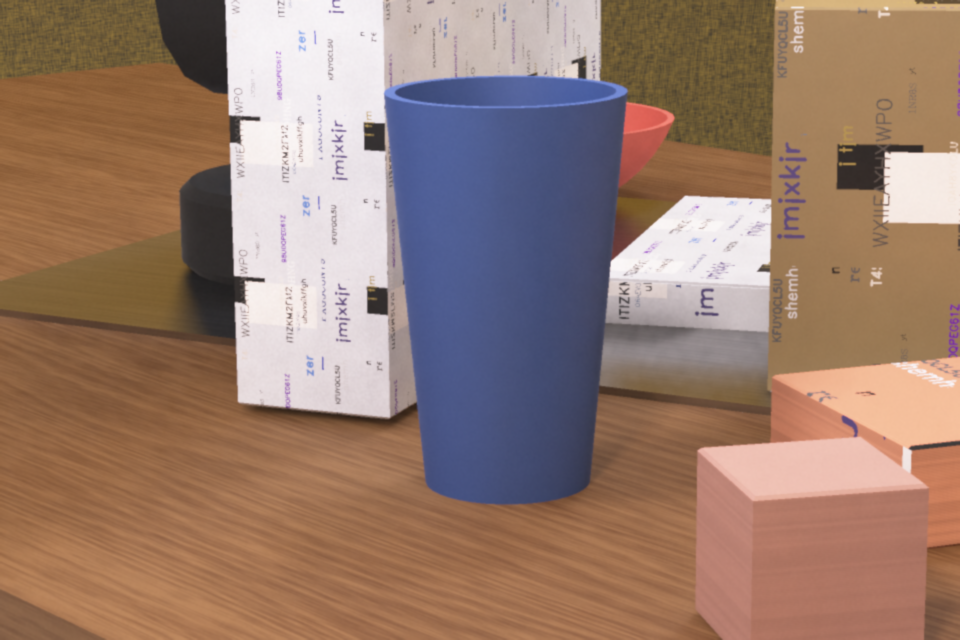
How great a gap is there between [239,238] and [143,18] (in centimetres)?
273.1

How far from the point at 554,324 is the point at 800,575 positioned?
138 mm

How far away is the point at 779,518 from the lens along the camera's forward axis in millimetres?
537

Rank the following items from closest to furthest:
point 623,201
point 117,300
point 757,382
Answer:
point 757,382
point 117,300
point 623,201

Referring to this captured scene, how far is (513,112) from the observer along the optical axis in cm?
63.5

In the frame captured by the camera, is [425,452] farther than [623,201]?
No

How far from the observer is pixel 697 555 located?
0.579 m

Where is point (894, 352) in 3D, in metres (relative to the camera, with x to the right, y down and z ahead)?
(0.131, 0.010, 0.766)

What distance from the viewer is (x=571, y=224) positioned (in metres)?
0.650

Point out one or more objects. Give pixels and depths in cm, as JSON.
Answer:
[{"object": "cup", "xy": [506, 274], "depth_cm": 64.9}]

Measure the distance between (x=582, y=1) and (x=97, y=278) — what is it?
0.739ft

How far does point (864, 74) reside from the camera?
29.43 inches

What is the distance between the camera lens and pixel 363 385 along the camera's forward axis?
747 millimetres

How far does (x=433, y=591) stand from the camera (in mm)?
600

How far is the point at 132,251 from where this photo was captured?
1006 millimetres

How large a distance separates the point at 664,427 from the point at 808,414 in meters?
0.080

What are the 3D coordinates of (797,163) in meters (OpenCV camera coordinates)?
(0.099, -0.049, 0.756)

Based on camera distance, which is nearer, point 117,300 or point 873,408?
point 873,408
